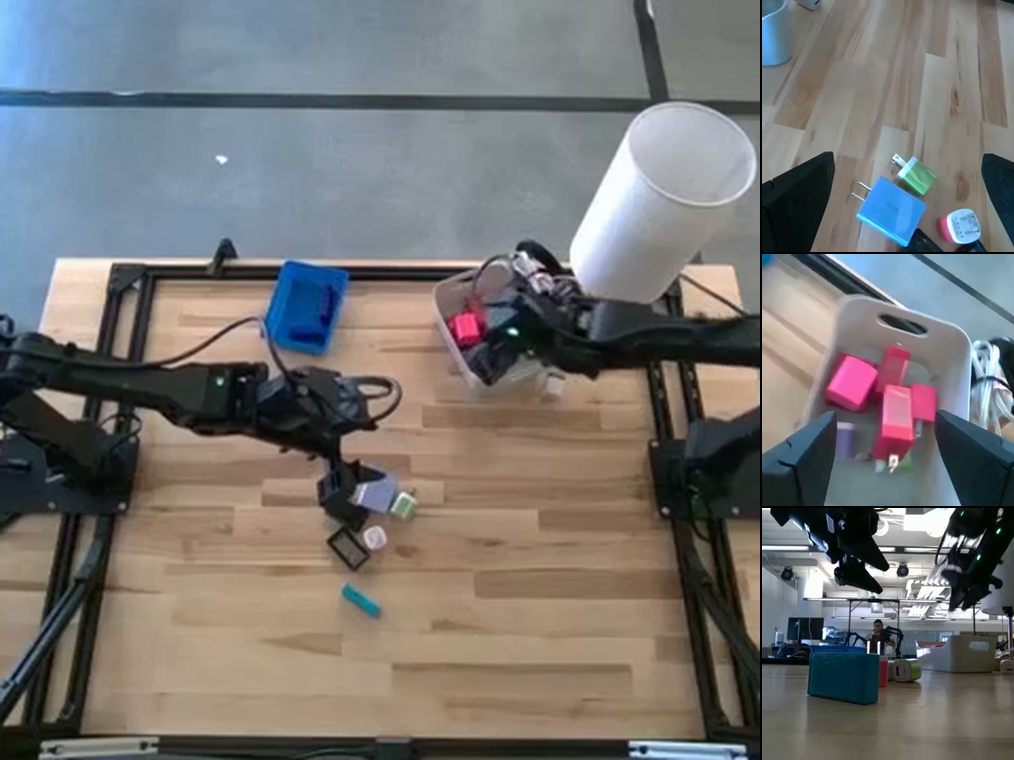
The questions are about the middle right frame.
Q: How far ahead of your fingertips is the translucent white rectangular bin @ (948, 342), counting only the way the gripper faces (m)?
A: 0.142 metres or so.
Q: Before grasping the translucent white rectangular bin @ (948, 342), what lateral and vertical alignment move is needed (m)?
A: Just 0.073 metres to the right and 0.009 metres up.
